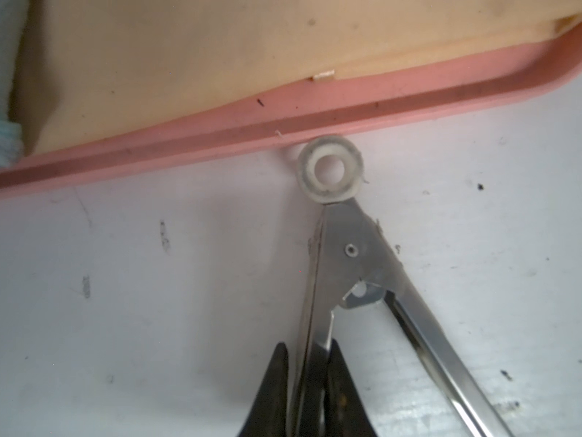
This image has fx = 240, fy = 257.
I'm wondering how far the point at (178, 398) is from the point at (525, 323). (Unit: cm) 14.2 centimeters
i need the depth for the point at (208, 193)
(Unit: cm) 10.7 centimeters
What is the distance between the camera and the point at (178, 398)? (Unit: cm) 10.6 centimeters
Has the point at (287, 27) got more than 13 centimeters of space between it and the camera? No
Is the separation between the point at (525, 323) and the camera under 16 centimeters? Yes
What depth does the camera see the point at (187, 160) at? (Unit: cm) 10.6 centimeters
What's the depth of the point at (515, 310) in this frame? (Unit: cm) 9.3 centimeters
